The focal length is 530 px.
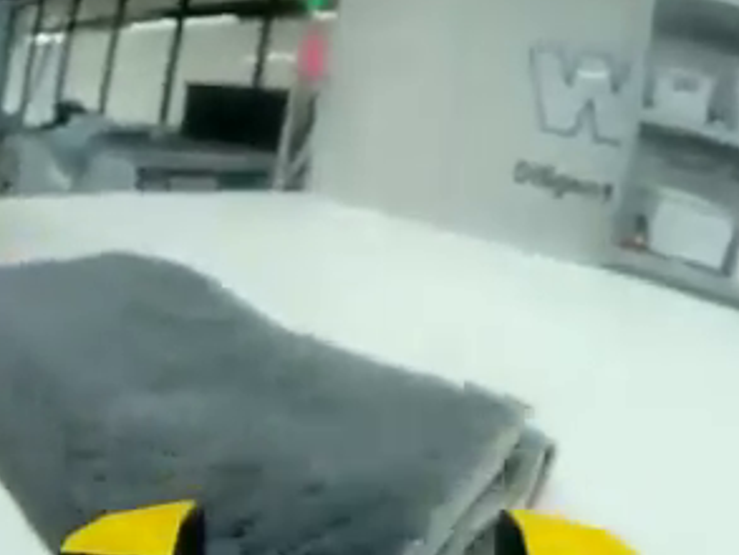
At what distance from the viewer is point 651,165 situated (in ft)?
7.785

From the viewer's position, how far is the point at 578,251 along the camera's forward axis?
269.4 centimetres

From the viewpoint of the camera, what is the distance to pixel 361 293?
20.92 inches

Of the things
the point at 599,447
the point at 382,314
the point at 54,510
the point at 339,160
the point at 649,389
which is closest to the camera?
the point at 54,510

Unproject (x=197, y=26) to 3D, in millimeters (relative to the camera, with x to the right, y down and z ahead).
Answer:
(-1451, -2164, 4044)

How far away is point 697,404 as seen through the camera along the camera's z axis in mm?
385

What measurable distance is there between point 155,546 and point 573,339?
49.8cm

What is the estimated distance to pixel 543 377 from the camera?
0.398 metres

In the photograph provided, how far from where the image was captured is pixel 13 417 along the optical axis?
181 mm

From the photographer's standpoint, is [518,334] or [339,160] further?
[339,160]

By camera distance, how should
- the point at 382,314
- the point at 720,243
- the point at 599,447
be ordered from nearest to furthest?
the point at 599,447 < the point at 382,314 < the point at 720,243

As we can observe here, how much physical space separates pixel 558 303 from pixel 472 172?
2.297 meters

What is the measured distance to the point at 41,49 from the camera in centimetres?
477.5

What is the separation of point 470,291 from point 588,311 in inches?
6.52

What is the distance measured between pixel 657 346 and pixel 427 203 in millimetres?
2481

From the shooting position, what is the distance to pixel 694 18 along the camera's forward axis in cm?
209.2

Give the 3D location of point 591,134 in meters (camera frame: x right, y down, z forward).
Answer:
(1.171, -0.737, 2.552)

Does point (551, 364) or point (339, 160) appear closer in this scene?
point (551, 364)

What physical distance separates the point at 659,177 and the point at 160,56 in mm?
4112

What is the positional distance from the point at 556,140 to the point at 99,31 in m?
4.539

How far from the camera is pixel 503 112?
2722 millimetres

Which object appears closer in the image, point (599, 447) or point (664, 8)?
point (599, 447)

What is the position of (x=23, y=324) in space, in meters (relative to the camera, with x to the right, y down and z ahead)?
(-0.179, 0.025, 0.234)
